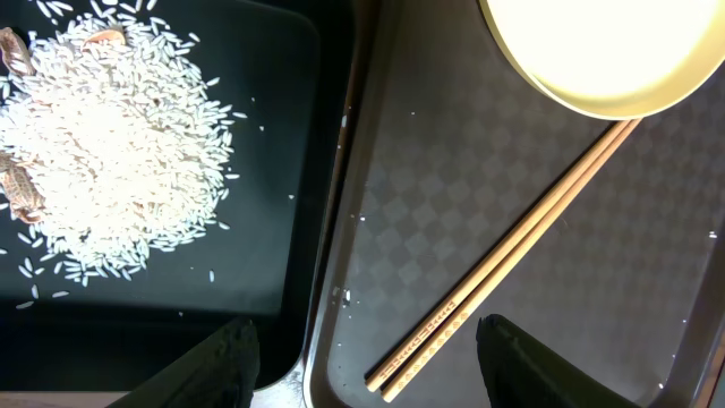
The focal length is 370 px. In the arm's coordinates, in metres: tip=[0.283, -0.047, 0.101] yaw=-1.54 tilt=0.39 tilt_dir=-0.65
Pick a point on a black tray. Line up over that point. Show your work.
Black tray: at (94, 339)
Spot straight below the gripper: (318, 246)
Gap right in the image: about -0.104 m
Gap up in the image: about -0.044 m
Image right, in the arm's axes = (cos(yaw), sin(yaw)) = (cos(-1.54), sin(-1.54)) = (0.031, -1.000)
Image up, in the arm's axes = (-sin(yaw), cos(yaw)) = (1.000, 0.031)
Move = gap right * image right + gap up * image up = -0.104 * (0.031, -1.000) + (-0.044) * (1.000, 0.031) = (-0.047, 0.103) m
Goal = tip + move = (0.283, -0.047) + (-0.047, 0.103) = (0.236, 0.056) m
Distance to move = sqrt((-0.047)^2 + 0.103^2) = 0.113 m
Already lined up (within 0.02 m)? 0.113 >= 0.02, so no
